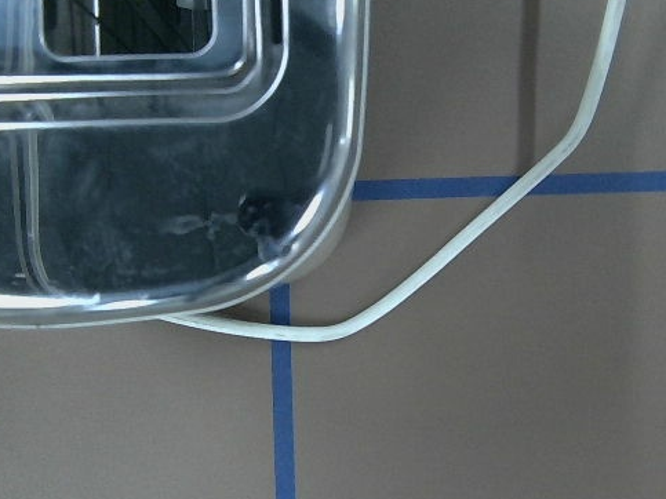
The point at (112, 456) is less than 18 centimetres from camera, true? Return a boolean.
false
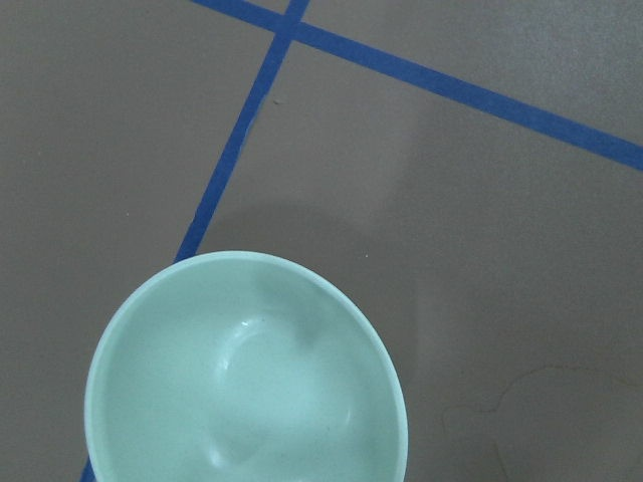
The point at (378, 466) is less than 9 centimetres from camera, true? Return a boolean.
false
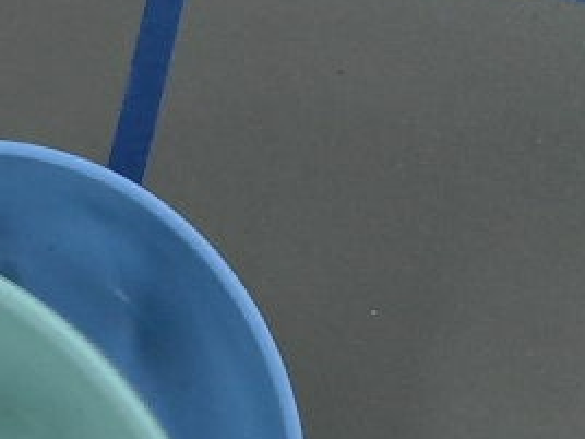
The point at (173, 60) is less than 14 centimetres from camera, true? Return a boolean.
false
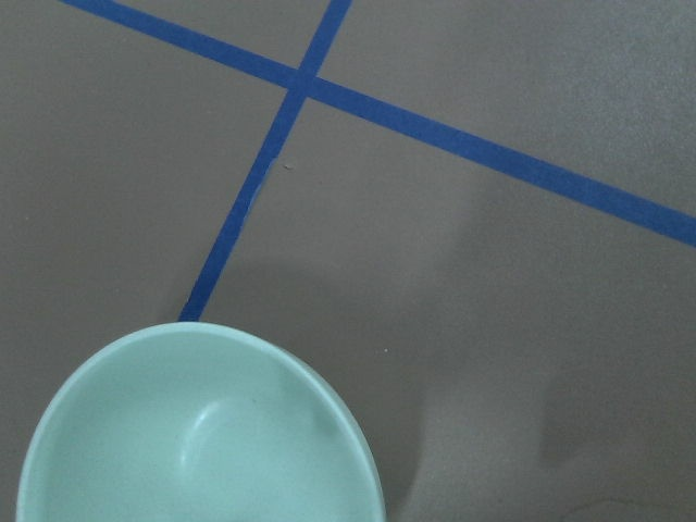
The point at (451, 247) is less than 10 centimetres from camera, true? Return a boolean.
false
